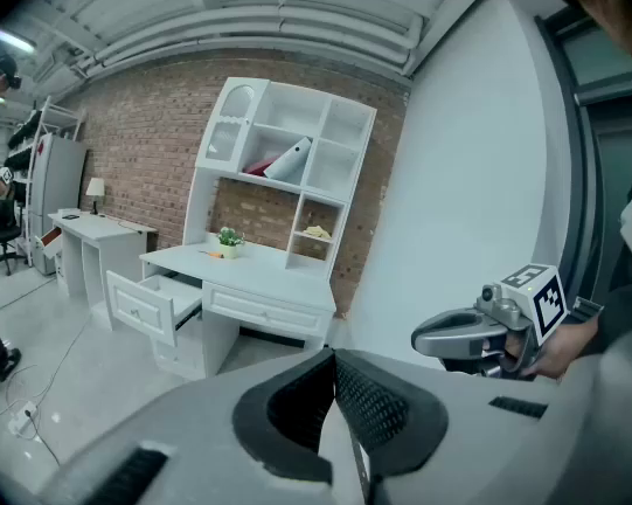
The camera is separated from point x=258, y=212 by 1328 mm.
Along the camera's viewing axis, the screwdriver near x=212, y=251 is 1082 mm out.
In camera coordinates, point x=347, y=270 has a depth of 1426 mm.
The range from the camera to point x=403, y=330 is 724 mm.
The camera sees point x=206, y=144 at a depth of 933 mm.
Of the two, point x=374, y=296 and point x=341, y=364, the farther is point x=374, y=296.
